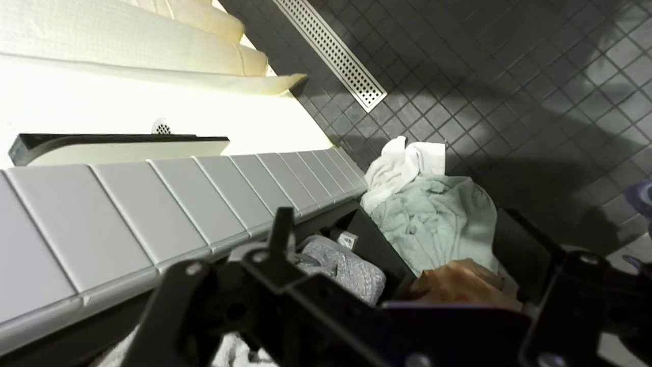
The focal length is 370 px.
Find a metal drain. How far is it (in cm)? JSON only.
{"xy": [331, 51], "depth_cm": 104.9}
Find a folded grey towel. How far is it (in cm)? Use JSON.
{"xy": [351, 267], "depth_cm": 61.7}
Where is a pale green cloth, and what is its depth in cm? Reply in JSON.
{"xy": [433, 219], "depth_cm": 92.2}
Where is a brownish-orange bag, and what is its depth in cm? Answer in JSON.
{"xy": [458, 285], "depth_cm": 73.1}
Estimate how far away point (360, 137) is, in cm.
105.9
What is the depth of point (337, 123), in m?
1.08
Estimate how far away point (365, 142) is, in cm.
105.6
